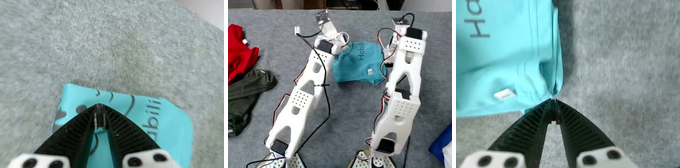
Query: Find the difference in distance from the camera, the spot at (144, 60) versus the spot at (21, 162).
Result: ~13.7cm
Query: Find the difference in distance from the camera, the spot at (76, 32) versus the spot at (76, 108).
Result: ~4.2cm
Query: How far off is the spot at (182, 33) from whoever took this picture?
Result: ~24.1cm
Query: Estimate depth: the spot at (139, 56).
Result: ~20.5cm
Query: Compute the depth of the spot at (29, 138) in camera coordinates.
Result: ~14.7cm
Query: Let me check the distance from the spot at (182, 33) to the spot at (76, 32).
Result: ~16.1cm
